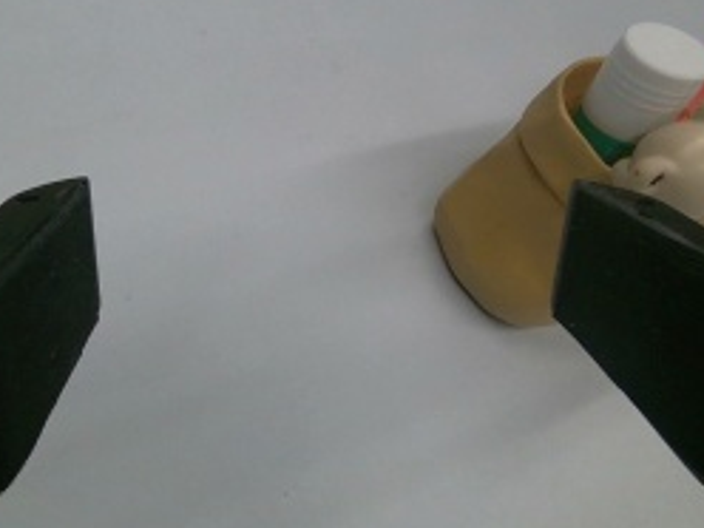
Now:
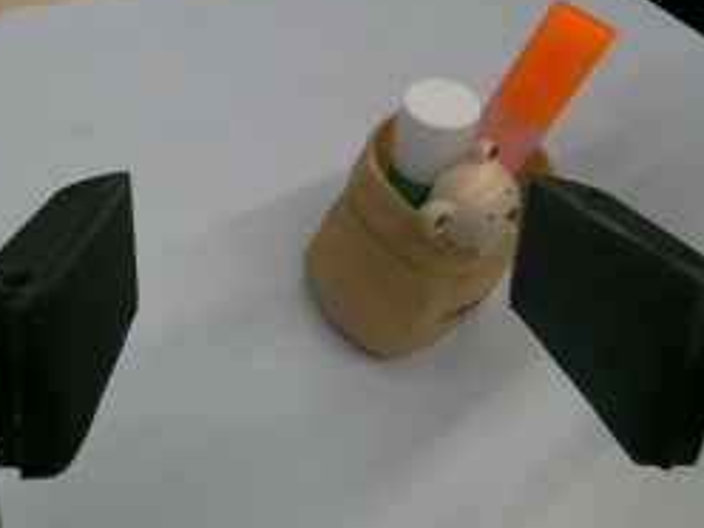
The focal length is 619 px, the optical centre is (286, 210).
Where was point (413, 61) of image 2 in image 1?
[550, 24]
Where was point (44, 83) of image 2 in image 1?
out of view
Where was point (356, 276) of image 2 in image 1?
[506, 233]
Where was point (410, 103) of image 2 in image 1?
[633, 45]
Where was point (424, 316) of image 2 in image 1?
hidden
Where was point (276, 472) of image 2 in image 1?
[389, 427]
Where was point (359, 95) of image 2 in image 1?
[493, 49]
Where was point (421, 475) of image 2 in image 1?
[540, 458]
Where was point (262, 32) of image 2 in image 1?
out of view
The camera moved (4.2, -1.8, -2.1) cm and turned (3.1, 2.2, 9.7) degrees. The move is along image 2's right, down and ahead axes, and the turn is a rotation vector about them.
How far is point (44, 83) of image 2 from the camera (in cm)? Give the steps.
Same point in image 1: out of view, so can't triangulate
Depth ≈ 32.6 cm
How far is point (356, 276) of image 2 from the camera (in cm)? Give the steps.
Same point in image 1: (506, 233)
Lens distortion: small
Without the rotation = (506, 233) rotated by (-3.1, -2.2, -9.7) degrees = (484, 231)
Disparity in x = 484 - 356 = 128 px
Pixels from centre = 484 - 286 = 198 px
Depth = (focal length · move right - pixels from centre · move ahead) / disparity = (619 · 4.2 - 198 · (-2.1)) / 128 = (2599.8 - (-415.8)) / 128 = 3015.6 / 128 = 23.6 cm
